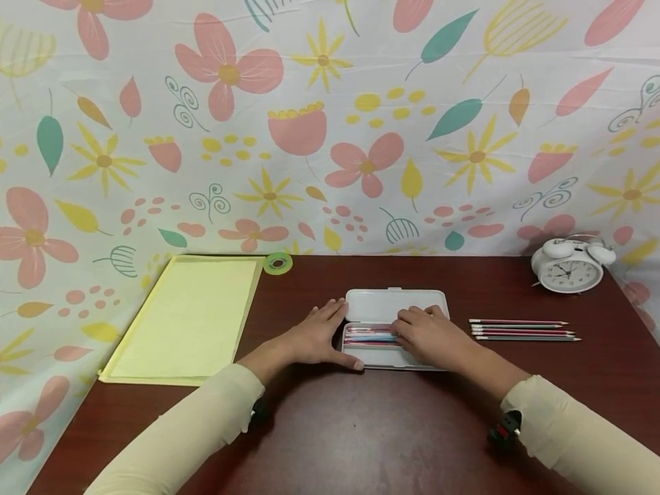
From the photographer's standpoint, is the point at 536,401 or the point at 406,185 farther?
the point at 406,185

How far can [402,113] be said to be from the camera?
466mm

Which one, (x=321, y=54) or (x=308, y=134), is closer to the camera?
(x=321, y=54)

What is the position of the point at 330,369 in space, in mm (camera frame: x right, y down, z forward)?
(1, 242, 585)

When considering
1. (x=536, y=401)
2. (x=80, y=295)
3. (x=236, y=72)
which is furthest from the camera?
(x=80, y=295)

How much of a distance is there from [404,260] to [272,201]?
1.163 ft

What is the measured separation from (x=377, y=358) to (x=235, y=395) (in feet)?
0.823

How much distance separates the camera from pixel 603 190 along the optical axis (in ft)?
1.771

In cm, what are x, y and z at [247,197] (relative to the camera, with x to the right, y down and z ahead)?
(-15.7, -10.5, 62.9)

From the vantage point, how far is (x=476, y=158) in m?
0.511

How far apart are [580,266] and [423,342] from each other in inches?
14.29

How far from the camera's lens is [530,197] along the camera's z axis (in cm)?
57.6

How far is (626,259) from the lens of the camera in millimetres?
633

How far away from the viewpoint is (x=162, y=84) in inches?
19.14

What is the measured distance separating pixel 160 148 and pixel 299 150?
0.834 ft

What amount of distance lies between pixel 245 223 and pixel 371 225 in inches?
10.63

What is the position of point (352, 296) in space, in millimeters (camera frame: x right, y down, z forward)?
(47, 114, 671)

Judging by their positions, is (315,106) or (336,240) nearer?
(315,106)

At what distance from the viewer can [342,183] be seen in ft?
1.924

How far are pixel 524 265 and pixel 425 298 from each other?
27.4 centimetres

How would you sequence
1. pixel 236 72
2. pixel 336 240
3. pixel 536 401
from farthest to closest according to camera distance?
pixel 336 240 → pixel 236 72 → pixel 536 401

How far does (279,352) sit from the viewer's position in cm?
49.2

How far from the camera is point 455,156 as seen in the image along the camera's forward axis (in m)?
0.514
